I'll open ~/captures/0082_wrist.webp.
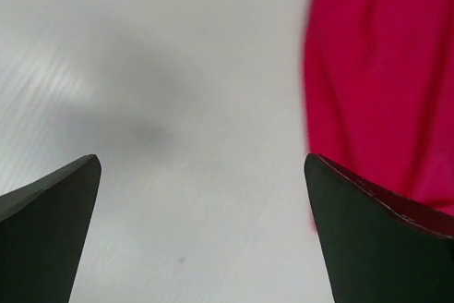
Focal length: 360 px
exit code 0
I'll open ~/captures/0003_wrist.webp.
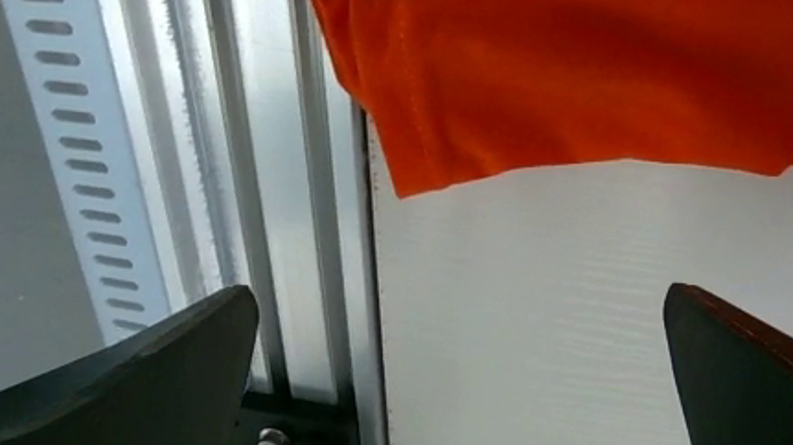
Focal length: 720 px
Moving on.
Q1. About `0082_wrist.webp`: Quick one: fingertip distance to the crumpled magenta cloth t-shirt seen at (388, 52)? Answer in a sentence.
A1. The gap from the gripper tips to the crumpled magenta cloth t-shirt seen at (388, 52) is around 24.4cm.

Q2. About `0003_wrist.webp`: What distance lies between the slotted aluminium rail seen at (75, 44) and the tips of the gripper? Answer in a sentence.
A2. The slotted aluminium rail seen at (75, 44) lies roughly 18.1cm from the fingertips.

